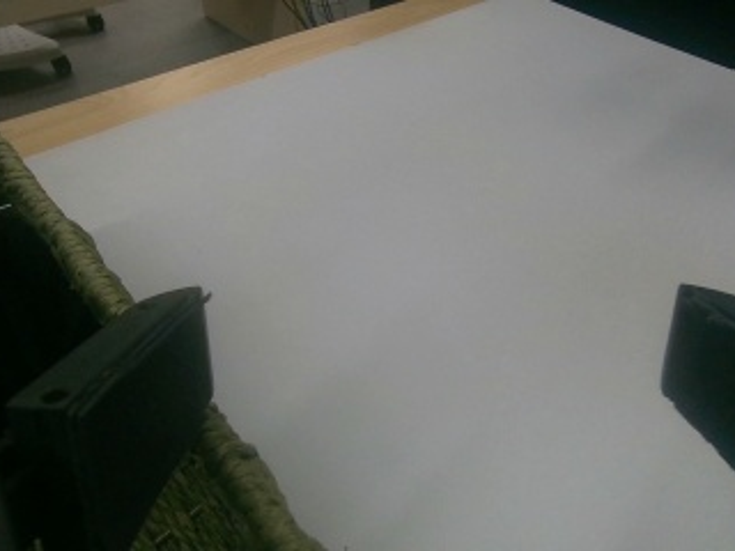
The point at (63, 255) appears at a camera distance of 5.3 inches.
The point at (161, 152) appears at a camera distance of 14.4 inches.
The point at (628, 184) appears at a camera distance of 14.3 inches.
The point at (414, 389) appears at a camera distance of 9.6 inches.
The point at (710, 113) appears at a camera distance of 17.3 inches.
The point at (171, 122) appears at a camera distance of 15.6 inches.
